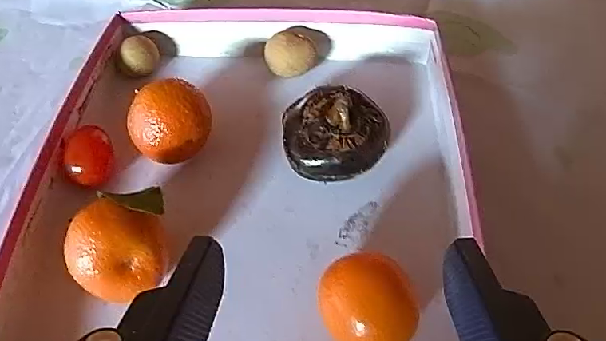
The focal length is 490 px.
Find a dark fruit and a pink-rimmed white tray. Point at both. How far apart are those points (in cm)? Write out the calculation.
Dark fruit: pixel (336, 132), depth ≈ 21.2 cm
Pink-rimmed white tray: pixel (453, 136), depth ≈ 21.3 cm
Offset across the image ≈ 5.2 cm
Depth offset = 21.3 − 21.2 = 0.1 cm
Straight-line distance = √(offset across the image² + depth offset²) = √(5.2² + 0.1²) = 5.2 cm
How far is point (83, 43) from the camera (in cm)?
29.1
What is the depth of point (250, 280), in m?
0.189
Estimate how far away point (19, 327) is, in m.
0.160
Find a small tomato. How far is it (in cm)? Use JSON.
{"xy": [89, 156], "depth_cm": 20.2}
